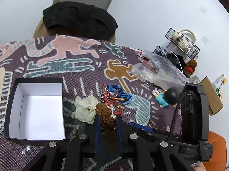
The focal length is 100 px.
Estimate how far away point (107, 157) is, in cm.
16.8
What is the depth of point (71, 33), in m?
0.504
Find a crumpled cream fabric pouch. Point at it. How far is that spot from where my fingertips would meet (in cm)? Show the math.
Where the fingertips would meet: at (107, 117), depth ≈ 13.1 cm
Crumpled cream fabric pouch: at (85, 108), depth ≈ 19.2 cm
Forward = object depth - fingertip depth = 19.2 - 13.1 = 6.1 cm
Right of the fingertips ≈ -4.3 cm
Down from the fingertips ≈ -0.1 cm
Straight-line distance = sqrt(forward^2 + right^2 + down^2) = sqrt(6.1^2 + (-4.3)^2 + (-0.1)^2) = 7.5 cm
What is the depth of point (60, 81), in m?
0.176
